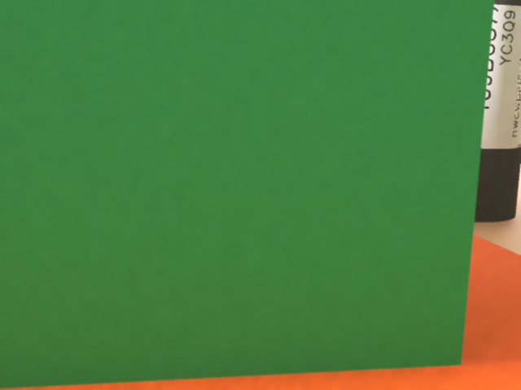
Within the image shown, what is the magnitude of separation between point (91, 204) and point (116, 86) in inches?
1.28

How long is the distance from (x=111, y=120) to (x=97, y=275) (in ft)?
0.140

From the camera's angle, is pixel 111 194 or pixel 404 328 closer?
pixel 111 194

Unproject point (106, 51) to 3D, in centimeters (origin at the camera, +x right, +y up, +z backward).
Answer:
(-4.1, 3.8, -25.7)

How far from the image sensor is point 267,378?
0.934ft

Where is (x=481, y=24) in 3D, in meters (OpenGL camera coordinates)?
(0.064, 0.049, -0.284)

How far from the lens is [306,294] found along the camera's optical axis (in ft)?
0.937

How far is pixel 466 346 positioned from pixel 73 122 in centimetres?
15.0

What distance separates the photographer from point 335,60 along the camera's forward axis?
10.80 inches

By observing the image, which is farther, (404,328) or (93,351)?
(404,328)

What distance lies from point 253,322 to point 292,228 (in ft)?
0.097

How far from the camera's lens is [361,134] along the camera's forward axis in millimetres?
281

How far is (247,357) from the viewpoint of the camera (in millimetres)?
284

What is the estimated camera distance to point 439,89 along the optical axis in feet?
0.933

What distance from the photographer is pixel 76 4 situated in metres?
0.253

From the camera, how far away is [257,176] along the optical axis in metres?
0.275

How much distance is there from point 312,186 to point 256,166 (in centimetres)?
1.8

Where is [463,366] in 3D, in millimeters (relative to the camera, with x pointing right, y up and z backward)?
(63, -53, -302)

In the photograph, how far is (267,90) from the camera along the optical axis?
271mm

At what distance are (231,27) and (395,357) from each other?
0.365 ft
